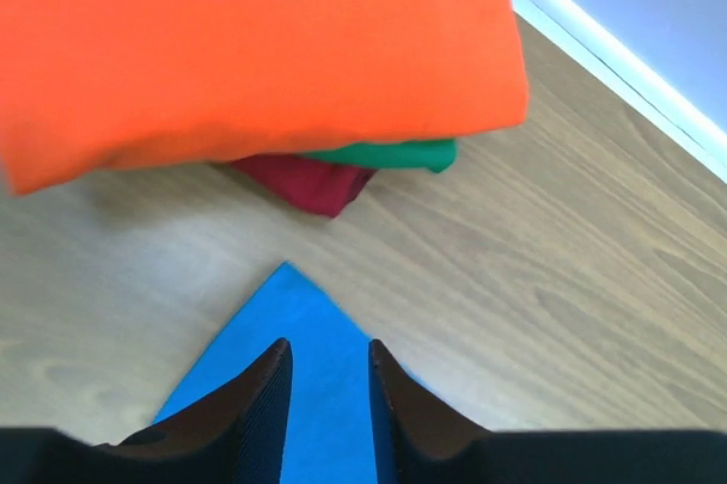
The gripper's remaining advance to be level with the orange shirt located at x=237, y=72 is 7.7cm.
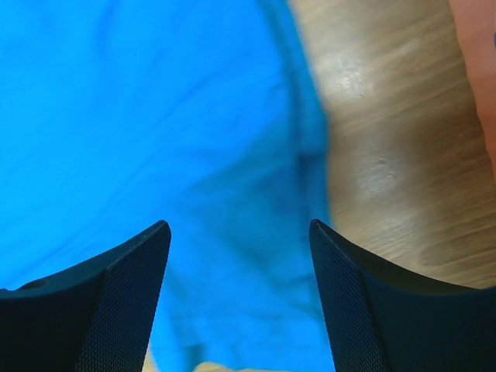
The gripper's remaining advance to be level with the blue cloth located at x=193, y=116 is 7.9cm.
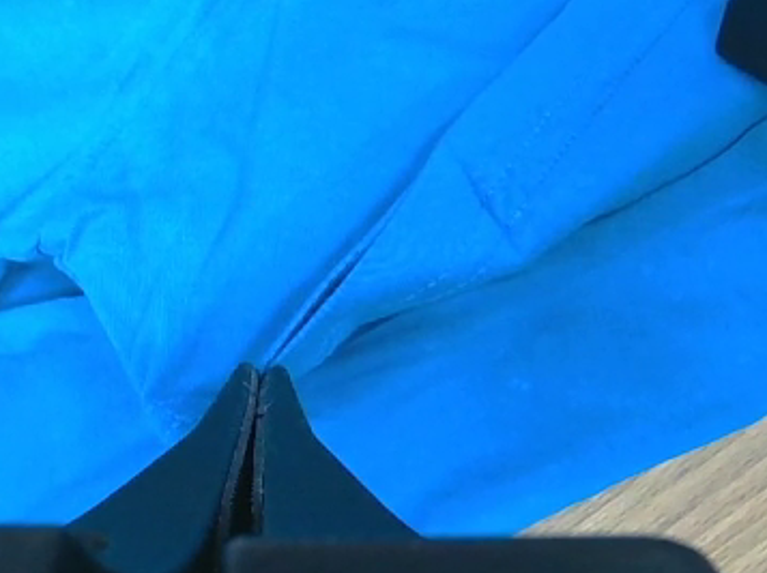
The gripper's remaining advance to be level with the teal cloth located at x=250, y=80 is 7.7cm.
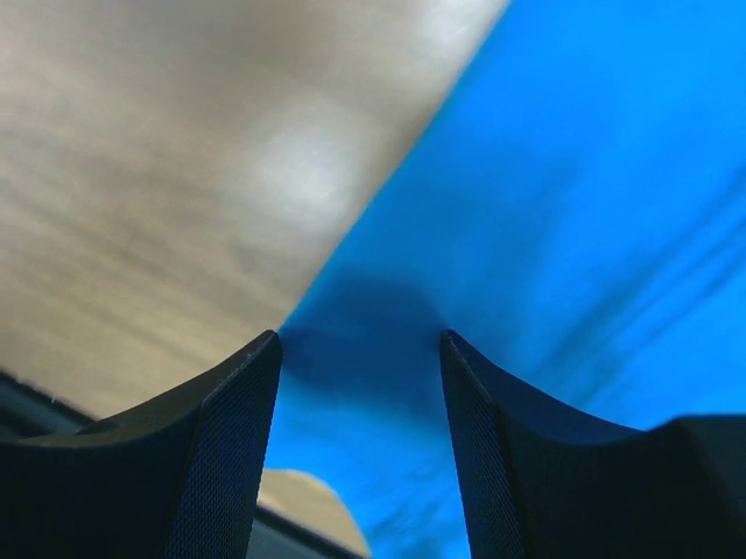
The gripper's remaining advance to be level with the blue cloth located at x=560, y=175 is 2.3cm.
